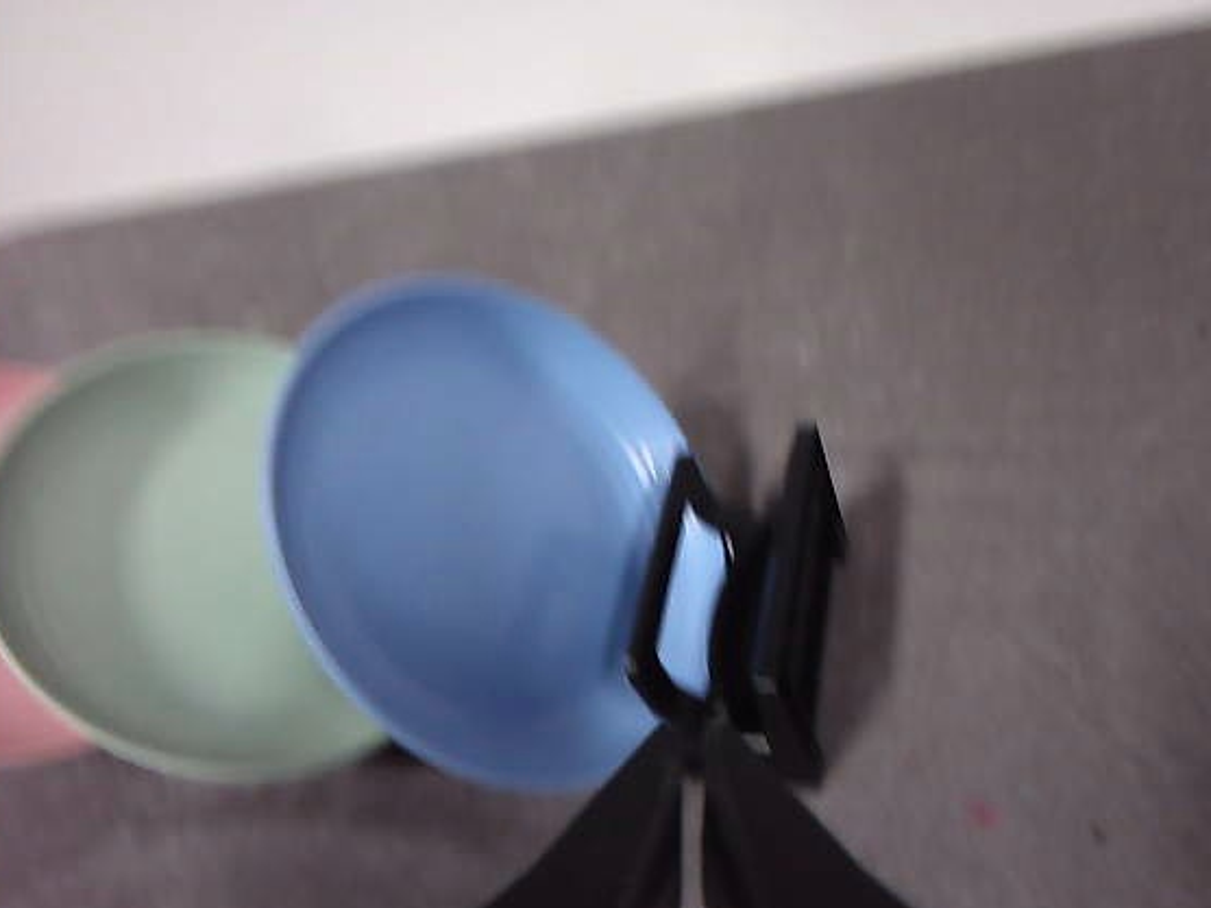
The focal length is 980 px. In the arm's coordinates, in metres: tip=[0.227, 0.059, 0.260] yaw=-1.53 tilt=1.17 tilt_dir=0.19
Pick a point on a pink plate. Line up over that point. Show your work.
Pink plate: pixel (20, 730)
Going straight down, the gripper lands: below the image
Offset right in the image ≈ -0.360 m
Offset up in the image ≈ 0.168 m
Image right, in the arm's axes = (cos(yaw), sin(yaw)) = (cos(-1.53), sin(-1.53)) = (0.041, -0.999)
Image up, in the arm's axes = (-sin(yaw), cos(yaw)) = (0.999, 0.041)
Move = offset right × image right + offset up × image up = -0.360 × (0.041, -0.999) + 0.168 × (0.999, 0.041) = (0.153, 0.367) m
New position = tip + move = (0.227, 0.059) + (0.153, 0.367) = (0.380, 0.426) m
Length of the move = √(0.153² + 0.367²) = 0.398 m
Already lined up (within 0.02 m)? 0.398 ≥ 0.02, so no
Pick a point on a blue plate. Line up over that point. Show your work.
Blue plate: pixel (469, 456)
Going straight down, the gripper lands: below the image
Offset right in the image ≈ -0.128 m
Offset up in the image ≈ 0.217 m
Image right, in the arm's axes = (cos(yaw), sin(yaw)) = (cos(-1.53), sin(-1.53)) = (0.041, -0.999)
Image up, in the arm's axes = (-sin(yaw), cos(yaw)) = (0.999, 0.041)
Move = offset right × image right + offset up × image up = -0.128 × (0.041, -0.999) + 0.217 × (0.999, 0.041) = (0.212, 0.137) m
New position = tip + move = (0.227, 0.059) + (0.212, 0.137) = (0.439, 0.196) m
Length of the move = √(0.212² + 0.137²) = 0.252 m
Already lined up (within 0.02 m)? 0.252 ≥ 0.02, so no
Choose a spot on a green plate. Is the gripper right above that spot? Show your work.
Green plate: pixel (131, 597)
Going straight down, the gripper lands: below the image
Offset right in the image ≈ -0.270 m
Offset up in the image ≈ 0.184 m
Image right, in the arm's axes = (cos(yaw), sin(yaw)) = (cos(-1.53), sin(-1.53)) = (0.041, -0.999)
Image up, in the arm's axes = (-sin(yaw), cos(yaw)) = (0.999, 0.041)
Move = offset right × image right + offset up × image up = -0.270 × (0.041, -0.999) + 0.184 × (0.999, 0.041) = (0.173, 0.277) m
New position = tip + move = (0.227, 0.059) + (0.173, 0.277) = (0.400, 0.336) m
Length of the move = √(0.173² + 0.277²) = 0.327 m
Lined up (within 0.02 m)? 0.327 ≥ 0.02, so no
